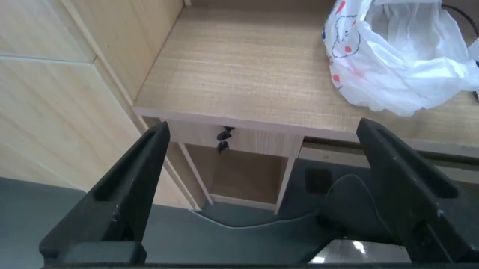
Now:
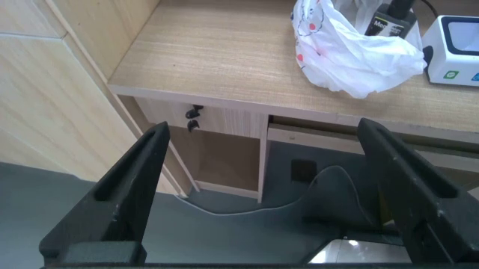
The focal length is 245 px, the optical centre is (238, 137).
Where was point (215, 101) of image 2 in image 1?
[251, 123]
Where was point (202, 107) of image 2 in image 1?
[233, 129]
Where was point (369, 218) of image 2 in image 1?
[388, 228]
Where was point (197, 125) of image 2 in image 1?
[227, 146]
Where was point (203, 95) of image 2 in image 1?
[237, 117]
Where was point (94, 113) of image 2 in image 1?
[115, 135]
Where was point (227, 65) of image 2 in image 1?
[260, 83]
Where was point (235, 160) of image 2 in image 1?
[250, 171]
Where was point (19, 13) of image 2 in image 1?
[48, 39]
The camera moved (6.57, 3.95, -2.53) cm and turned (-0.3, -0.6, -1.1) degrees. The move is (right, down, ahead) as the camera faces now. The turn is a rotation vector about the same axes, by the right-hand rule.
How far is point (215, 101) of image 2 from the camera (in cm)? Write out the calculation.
Same point in image 1: (251, 123)
Lens distortion: small
Corrected for the turn = (251, 123) rotated by (0.3, 0.6, 1.1) degrees = (254, 122)
Shift in x = 254 − 215 = 39 px
Pixels from centre = 254 − 238 = 16 px
Depth = (focal length × move right − pixels from centre × move ahead) / shift = (245 × 6.57 − 16 × (-2.53)) / 39 = (1609.65 − (-40.48)) / 39 = 1650.13 / 39 = 42.3 cm
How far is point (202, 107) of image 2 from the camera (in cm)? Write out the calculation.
Same point in image 1: (233, 129)
Lens distortion: small
Corrected for the turn = (233, 129) rotated by (0.3, 0.6, 1.1) degrees = (236, 128)
Shift in x = 236 − 202 = 34 px
Pixels from centre = 236 − 238 = -2 px
Depth = (focal length × move right − pixels from centre × move ahead) / shift = (245 × 6.57 − (-2) × (-2.53)) / 34 = (1609.65 − 5.06) / 34 = 1604.59 / 34 = 47.2 cm
